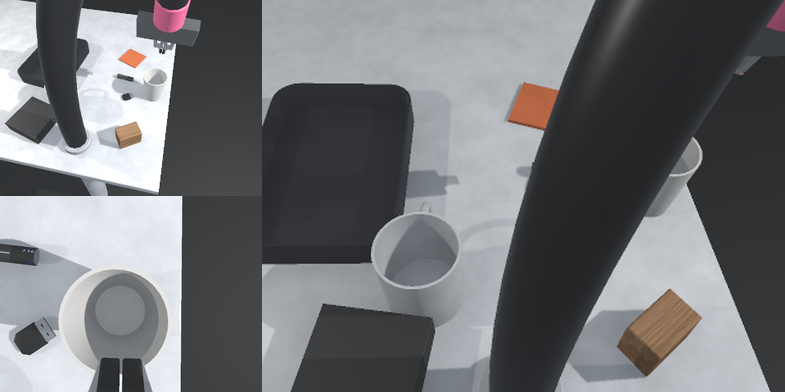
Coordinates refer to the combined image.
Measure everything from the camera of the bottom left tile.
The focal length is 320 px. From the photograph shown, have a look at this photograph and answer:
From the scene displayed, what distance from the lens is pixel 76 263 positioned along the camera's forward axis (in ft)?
1.08

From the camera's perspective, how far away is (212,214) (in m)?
1.00

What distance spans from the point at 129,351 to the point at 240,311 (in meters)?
0.81

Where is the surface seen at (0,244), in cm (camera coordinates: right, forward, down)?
(-13.1, 31.6, -5.0)

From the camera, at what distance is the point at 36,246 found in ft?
1.08

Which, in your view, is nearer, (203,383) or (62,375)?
(62,375)

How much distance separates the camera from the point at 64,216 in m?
0.33

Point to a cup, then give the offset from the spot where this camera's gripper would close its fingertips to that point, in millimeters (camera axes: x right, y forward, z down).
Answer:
(114,317), offset (-13, 208, -5)

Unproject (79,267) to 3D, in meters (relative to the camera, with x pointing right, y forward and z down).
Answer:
(-0.053, 0.330, -0.028)

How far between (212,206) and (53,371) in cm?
82.7

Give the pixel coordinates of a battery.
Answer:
(4,253)

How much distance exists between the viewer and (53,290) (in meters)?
0.33

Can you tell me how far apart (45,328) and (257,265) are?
2.768 feet

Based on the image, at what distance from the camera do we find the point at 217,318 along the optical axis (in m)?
1.01

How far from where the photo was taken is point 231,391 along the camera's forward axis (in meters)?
1.02

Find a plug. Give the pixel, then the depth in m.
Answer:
(34, 337), 0.323 m

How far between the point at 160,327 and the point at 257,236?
34.08 inches

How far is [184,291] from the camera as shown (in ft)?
3.31

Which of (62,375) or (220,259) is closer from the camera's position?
(62,375)
